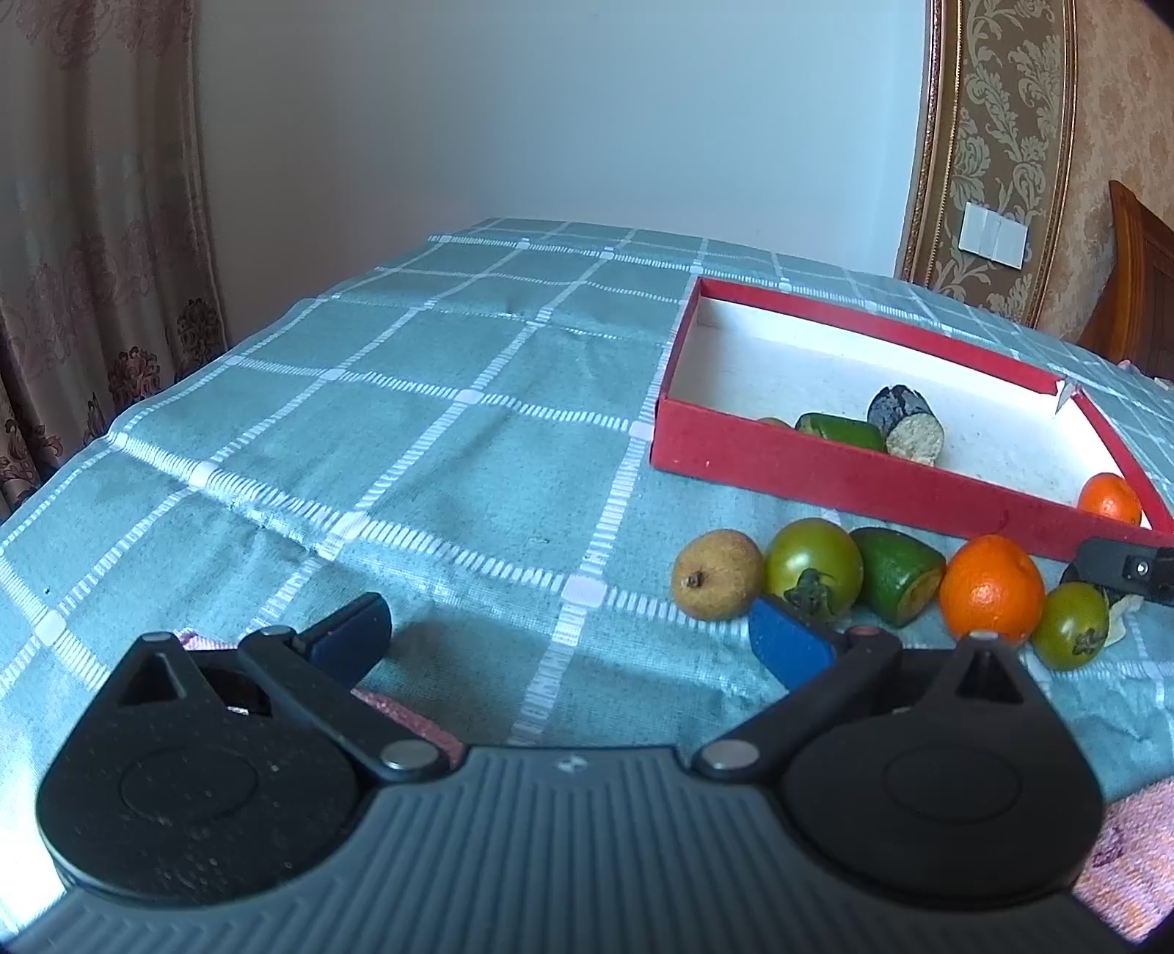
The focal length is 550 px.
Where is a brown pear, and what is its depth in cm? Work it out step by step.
Pixel: (717, 573)
Edges: (717, 529), (717, 621)
Span in pixels = 621 - 529 = 92 px
True span ≈ 2.9 cm
Depth = focal length * true span / span in pixels = 550 * 2.9 / 92 = 17.3 cm
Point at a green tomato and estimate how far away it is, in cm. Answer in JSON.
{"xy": [813, 565], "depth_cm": 15.4}
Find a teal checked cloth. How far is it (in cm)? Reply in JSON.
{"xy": [412, 439], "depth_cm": 24.5}
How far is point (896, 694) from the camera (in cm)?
8.3
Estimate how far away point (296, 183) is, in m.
0.770
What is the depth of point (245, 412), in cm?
26.0
